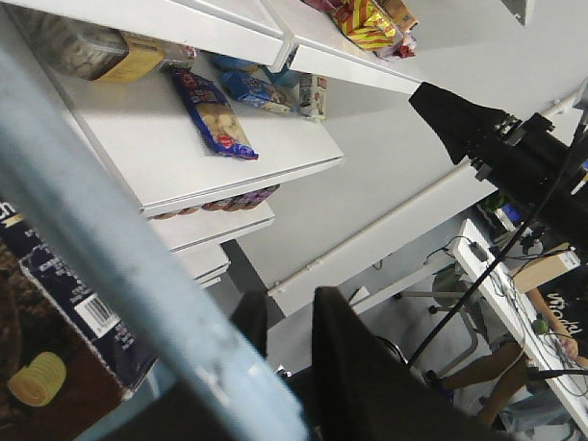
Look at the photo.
(1) Identify the one closer to the camera: the spot at pixel (278, 217) or the spot at pixel (84, 275). Reply in plain English.
Solution: Measured from the camera, the closer of the spot at pixel (278, 217) and the spot at pixel (84, 275) is the spot at pixel (84, 275).
(2) Which sits in front relative to the camera, the spot at pixel (273, 327) or the spot at pixel (263, 305)? Reply in plain English.
Solution: In the comparison between the spot at pixel (273, 327) and the spot at pixel (263, 305), the closer to the camera is the spot at pixel (263, 305).
(3) Where along the depth axis is the spot at pixel (575, 164), counting from the camera? Reply in plain English.
Solution: From where the picture was taken, the spot at pixel (575, 164) is about 391mm away.
(4) The spot at pixel (297, 91) is it farther from camera than the spot at pixel (251, 178)? Return a boolean.
Solution: True
(5) What is the true 3D distance from the spot at pixel (251, 178) to the spot at pixel (84, 275)? Reply in plain English.
Solution: The distance of the spot at pixel (251, 178) from the spot at pixel (84, 275) is about 864mm.
(6) Checking: how far is the spot at pixel (263, 305) from the spot at pixel (575, 164)? Reply in plain English.
Solution: In the real scene, the spot at pixel (263, 305) and the spot at pixel (575, 164) are separated by 377mm, point to point.
(7) The spot at pixel (297, 91) and the spot at pixel (278, 217): distance? Reply in plain English.
Solution: The straight-line distance between the spot at pixel (297, 91) and the spot at pixel (278, 217) is 597mm.
